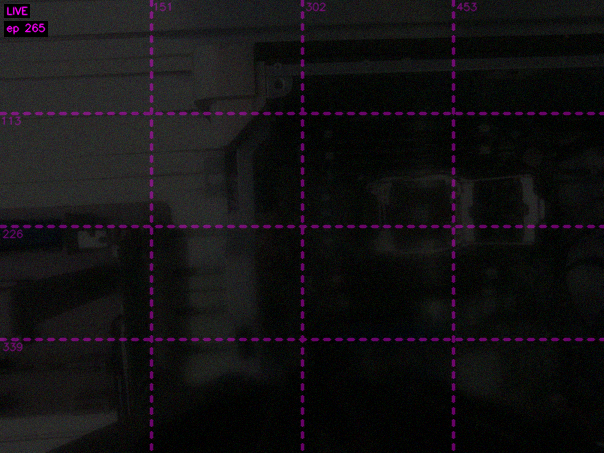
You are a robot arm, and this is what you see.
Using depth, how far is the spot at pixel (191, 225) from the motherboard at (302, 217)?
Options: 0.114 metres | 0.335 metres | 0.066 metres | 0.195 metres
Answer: 0.114 metres
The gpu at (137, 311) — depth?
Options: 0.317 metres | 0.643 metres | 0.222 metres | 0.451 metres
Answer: 0.317 metres
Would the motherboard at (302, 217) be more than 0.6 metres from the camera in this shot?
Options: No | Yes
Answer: No
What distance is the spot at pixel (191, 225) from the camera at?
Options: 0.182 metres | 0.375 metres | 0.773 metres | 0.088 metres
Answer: 0.375 metres
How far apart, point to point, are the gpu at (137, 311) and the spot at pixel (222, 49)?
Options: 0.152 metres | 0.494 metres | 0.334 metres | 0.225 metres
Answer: 0.225 metres
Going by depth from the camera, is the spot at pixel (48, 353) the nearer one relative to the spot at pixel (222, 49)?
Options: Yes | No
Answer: No
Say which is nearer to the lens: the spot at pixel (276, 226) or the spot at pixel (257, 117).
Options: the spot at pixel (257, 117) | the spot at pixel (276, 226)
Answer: the spot at pixel (257, 117)
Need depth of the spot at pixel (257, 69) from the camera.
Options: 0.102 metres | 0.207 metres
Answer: 0.207 metres
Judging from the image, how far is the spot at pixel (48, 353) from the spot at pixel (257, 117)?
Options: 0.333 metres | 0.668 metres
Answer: 0.333 metres
